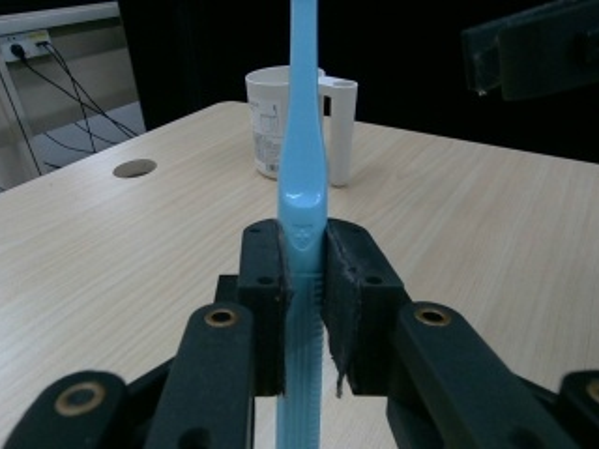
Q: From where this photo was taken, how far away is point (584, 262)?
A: Roughly 0.305 m.
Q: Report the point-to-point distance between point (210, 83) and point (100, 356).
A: I get 1.325 m.
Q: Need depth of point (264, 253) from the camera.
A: Roughly 0.081 m.
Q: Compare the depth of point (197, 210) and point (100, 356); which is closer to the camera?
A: Point (100, 356) is closest.
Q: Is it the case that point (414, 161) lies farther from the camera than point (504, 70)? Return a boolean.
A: true
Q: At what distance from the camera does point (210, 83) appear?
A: 1.411 m or so.
